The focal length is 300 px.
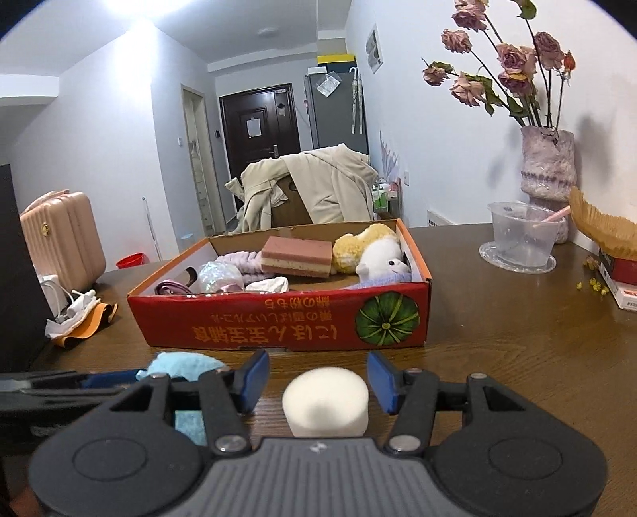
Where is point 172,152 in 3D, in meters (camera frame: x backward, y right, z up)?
(-2.552, -1.531, 1.389)

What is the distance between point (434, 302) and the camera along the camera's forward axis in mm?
346

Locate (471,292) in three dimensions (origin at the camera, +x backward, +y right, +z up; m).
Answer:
(-0.357, 0.199, -0.006)

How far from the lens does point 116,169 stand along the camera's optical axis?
2248 mm

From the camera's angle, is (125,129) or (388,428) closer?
(388,428)

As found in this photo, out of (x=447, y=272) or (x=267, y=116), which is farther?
(x=267, y=116)

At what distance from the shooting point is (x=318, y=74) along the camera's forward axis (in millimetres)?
2393

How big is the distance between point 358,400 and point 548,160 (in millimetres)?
565

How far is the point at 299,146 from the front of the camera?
14.010 feet

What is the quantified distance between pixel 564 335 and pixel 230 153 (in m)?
4.89

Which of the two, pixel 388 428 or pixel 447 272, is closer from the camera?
pixel 388 428

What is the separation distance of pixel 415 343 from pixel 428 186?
1.35 m

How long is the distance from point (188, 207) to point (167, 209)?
501mm

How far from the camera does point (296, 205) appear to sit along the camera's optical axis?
1.11 metres

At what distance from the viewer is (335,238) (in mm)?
467

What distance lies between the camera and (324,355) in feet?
0.93

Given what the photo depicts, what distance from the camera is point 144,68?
1.84 meters

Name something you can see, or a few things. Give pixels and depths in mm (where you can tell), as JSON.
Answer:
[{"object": "white foam puck", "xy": [325, 402], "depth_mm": 187}, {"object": "white plush", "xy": [382, 263], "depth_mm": 354}, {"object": "shiny pouch", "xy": [217, 275], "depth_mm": 371}, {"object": "red box", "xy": [279, 322], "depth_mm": 275}, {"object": "wood table", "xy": [518, 338], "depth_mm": 257}, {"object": "lilac band", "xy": [239, 263]}]
